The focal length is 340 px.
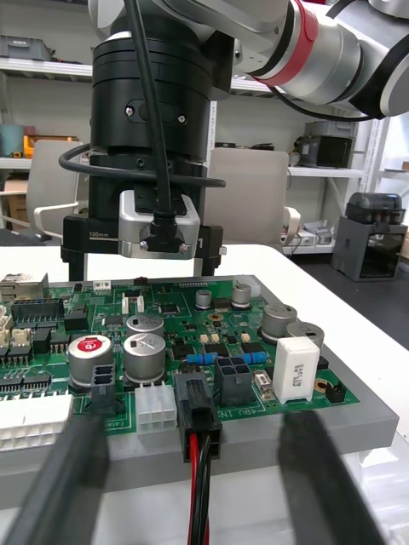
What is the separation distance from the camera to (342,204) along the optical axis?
316.6 cm

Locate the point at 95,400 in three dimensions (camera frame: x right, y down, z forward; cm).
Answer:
(-3.9, 4.8, 12.2)

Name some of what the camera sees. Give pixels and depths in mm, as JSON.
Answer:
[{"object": "black plug", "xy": [196, 410], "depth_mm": 112}]

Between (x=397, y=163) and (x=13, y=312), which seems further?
(x=397, y=163)

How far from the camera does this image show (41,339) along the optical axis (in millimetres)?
163

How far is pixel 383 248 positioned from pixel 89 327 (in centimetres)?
303.4

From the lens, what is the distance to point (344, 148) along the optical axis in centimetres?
282.8

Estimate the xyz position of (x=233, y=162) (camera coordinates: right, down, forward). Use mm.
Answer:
(185, -628, 1919)

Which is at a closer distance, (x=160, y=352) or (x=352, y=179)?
(x=160, y=352)

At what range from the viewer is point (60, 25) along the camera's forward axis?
2472 millimetres

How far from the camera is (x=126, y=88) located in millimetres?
204

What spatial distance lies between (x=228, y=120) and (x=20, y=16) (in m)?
1.733

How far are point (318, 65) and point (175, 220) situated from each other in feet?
0.767

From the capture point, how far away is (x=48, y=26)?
245.8cm

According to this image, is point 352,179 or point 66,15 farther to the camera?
point 352,179

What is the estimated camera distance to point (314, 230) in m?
3.166

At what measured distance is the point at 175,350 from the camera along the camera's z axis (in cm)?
16.5

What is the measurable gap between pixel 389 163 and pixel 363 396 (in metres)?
3.423
